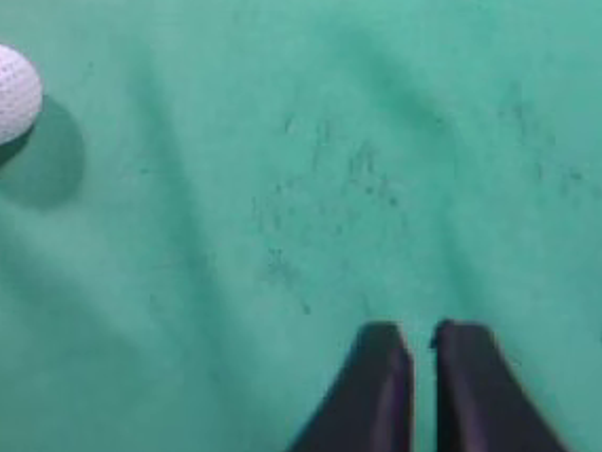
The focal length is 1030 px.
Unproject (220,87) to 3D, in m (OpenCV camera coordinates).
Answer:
(-0.033, -0.056, 0.422)

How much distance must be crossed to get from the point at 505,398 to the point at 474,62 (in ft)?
1.04

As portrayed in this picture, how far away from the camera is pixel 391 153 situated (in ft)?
1.30

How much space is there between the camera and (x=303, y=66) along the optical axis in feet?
1.36

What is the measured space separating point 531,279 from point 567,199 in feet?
0.11

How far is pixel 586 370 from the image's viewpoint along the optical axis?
0.36 meters

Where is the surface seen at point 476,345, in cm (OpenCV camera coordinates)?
(1.8, 1.3, 10.9)

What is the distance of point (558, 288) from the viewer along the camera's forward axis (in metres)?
0.37

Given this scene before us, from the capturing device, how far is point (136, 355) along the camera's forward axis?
1.341 ft

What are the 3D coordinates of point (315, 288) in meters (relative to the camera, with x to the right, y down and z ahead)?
(0.006, 0.023, 0.394)

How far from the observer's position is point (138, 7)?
0.44 meters

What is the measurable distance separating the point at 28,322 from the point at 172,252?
61 millimetres

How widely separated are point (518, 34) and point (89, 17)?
0.18m

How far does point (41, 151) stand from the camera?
43.8cm

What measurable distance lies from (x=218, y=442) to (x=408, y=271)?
91mm

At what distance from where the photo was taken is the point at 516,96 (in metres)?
0.39

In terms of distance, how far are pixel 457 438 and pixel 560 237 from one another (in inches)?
11.65

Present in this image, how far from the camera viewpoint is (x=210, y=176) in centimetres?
41.6
